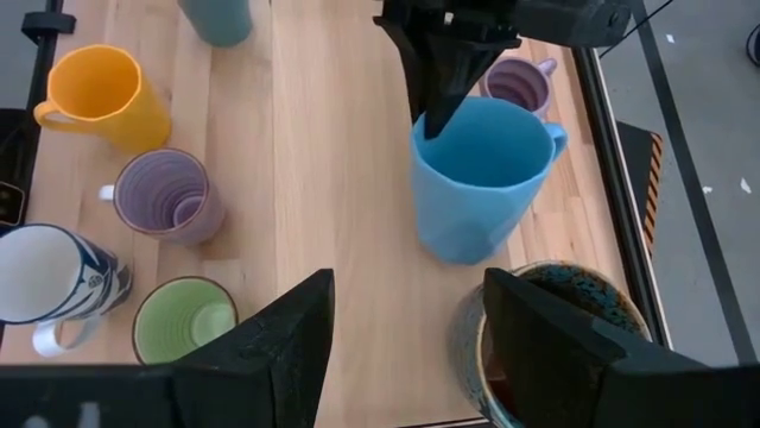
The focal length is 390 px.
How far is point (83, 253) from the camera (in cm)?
33.5
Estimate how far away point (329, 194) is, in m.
0.327
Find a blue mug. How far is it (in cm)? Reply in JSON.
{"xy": [481, 167], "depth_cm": 29.2}
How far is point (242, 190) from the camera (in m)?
0.470
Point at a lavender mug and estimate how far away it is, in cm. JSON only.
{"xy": [162, 194], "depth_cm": 41.2}
